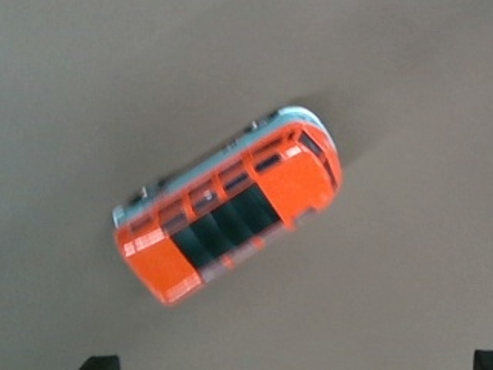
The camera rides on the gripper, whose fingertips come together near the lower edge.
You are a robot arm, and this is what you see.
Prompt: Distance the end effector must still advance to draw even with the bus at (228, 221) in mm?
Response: 131 mm forward.

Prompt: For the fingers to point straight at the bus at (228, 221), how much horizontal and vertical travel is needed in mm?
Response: Adjust 44 mm left and 10 mm up.

